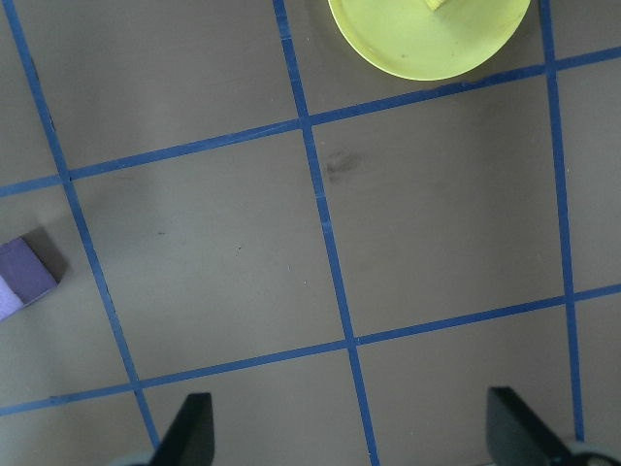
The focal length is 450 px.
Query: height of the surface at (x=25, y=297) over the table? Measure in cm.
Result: Its height is 5.1cm.
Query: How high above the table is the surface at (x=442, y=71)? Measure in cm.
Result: Its height is 1.5cm.
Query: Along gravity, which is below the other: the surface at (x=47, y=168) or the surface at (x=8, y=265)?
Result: It's the surface at (x=47, y=168).
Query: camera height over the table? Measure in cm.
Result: The camera is at 44.6cm.
